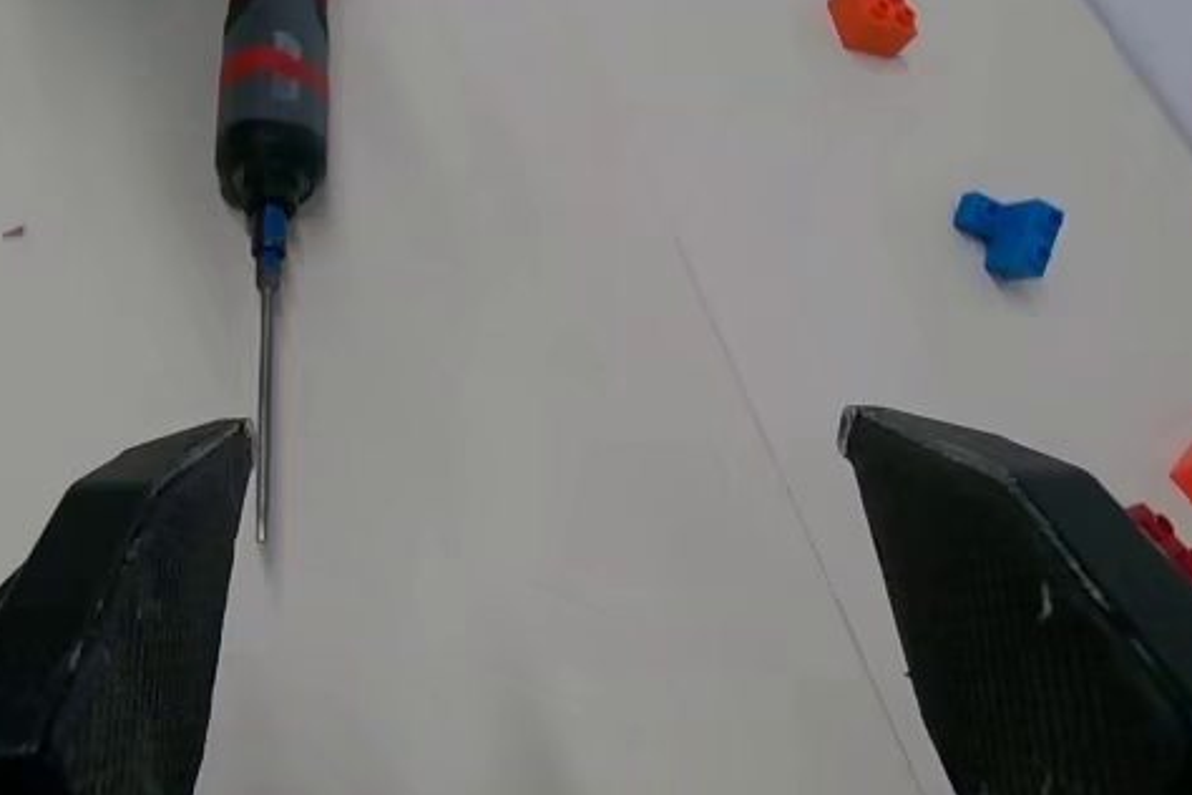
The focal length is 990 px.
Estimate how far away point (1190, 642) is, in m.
0.061
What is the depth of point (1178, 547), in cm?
39.0
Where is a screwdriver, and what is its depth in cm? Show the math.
Position in the image: (277, 3)
Edge pixels: (220, 183), (323, 183)
Span in pixels = 323 - 220 = 103 px
True span ≈ 3.1 cm
Distance = focal length * true span / span in pixels = 990 * 3.1 / 103 = 29.8 cm
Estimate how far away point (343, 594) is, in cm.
26.3
